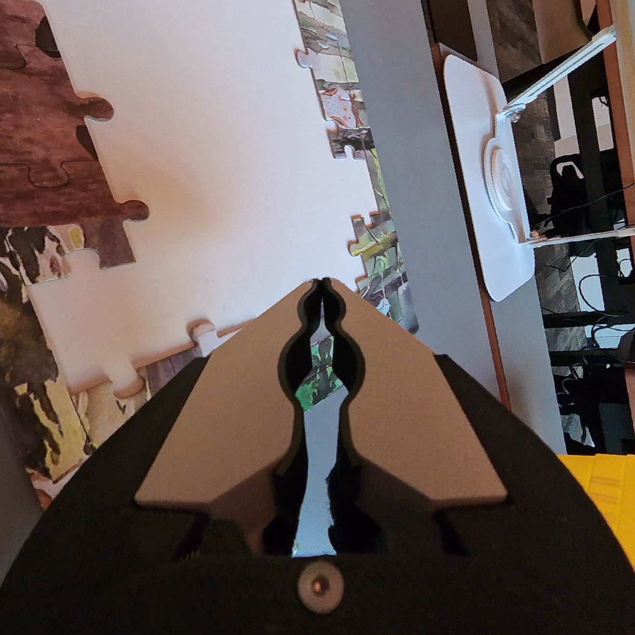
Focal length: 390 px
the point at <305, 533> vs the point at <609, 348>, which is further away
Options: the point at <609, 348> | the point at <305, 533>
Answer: the point at <609, 348>
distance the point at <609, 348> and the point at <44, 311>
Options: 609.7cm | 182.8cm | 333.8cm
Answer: 182.8cm
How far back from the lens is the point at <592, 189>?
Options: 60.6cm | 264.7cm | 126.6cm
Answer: 126.6cm
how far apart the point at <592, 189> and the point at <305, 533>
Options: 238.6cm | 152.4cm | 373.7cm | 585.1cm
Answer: 152.4cm
